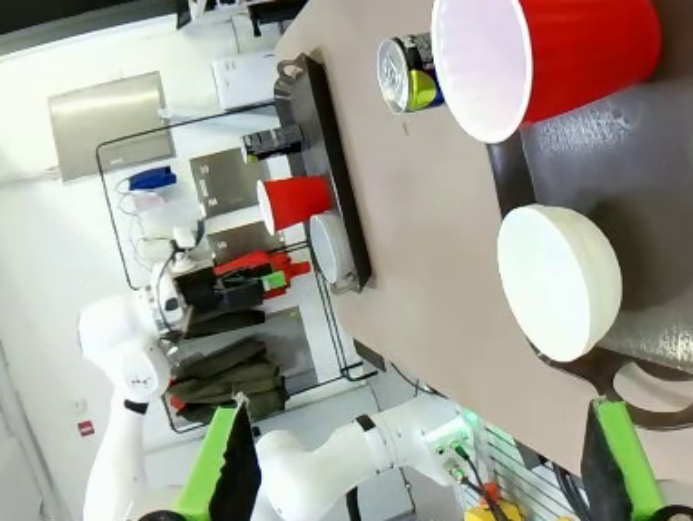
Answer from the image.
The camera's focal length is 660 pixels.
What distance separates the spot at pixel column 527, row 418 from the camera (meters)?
0.649 meters

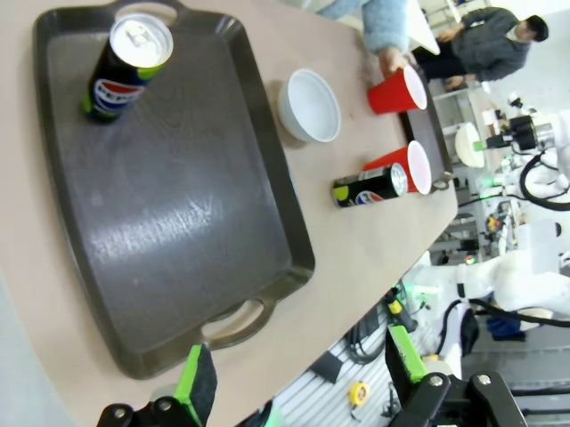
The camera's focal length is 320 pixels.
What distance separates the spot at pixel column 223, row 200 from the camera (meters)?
0.373 meters

